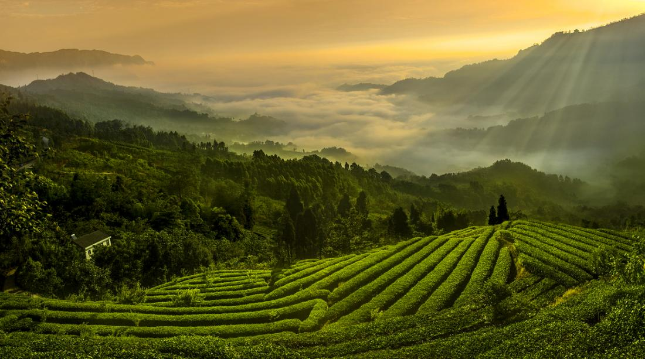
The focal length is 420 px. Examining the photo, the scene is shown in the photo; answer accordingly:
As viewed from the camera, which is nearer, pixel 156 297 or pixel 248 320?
pixel 248 320

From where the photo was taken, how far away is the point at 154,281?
183 feet

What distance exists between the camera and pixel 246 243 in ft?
240

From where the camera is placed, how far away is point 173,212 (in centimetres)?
7619

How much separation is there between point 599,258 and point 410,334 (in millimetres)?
23781

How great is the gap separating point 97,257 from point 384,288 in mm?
39545

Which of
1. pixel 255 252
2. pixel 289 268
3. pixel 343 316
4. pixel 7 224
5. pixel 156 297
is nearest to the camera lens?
pixel 7 224

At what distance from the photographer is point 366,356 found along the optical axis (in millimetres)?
29109

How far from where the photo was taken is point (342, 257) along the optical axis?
2320 inches

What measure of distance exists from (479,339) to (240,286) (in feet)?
90.7

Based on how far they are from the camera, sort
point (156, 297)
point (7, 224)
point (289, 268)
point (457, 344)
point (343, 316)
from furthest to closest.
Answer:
point (289, 268), point (156, 297), point (343, 316), point (457, 344), point (7, 224)

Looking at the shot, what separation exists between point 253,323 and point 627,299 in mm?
29271

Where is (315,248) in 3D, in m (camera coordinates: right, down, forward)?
(-1.37, 12.80, 77.62)

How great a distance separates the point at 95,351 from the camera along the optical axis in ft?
88.1

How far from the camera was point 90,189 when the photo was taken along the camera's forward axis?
253ft

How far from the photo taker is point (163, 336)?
118 feet

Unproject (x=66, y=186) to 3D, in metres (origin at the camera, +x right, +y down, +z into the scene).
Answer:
(-48.51, 1.33, 78.88)

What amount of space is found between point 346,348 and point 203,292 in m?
22.4

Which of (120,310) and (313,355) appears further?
(120,310)

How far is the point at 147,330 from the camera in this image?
36531 mm

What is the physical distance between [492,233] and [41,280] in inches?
2350

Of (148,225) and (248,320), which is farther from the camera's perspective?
(148,225)

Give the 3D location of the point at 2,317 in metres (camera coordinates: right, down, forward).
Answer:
(-29.18, 12.63, 37.97)
